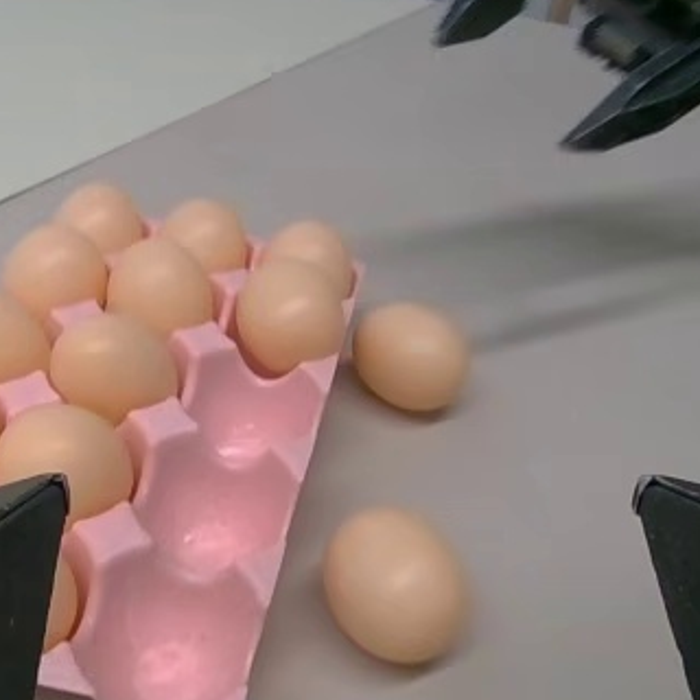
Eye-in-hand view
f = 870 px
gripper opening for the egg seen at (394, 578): 4.4 centimetres.
